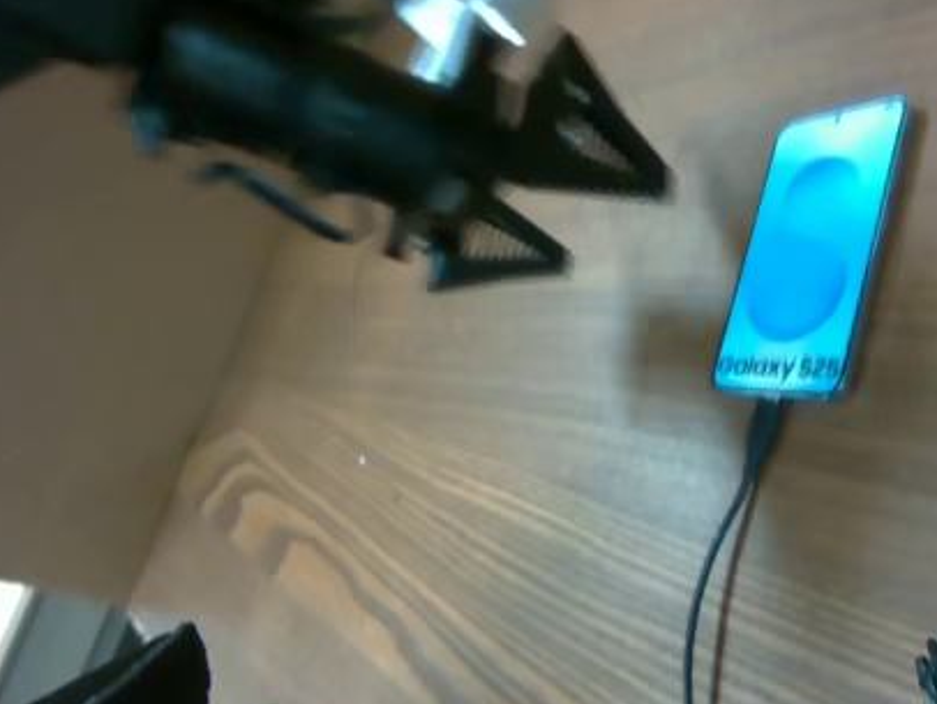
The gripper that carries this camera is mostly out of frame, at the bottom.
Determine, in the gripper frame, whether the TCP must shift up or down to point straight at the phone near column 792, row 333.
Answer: down
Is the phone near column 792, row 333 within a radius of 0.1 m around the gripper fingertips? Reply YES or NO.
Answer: NO
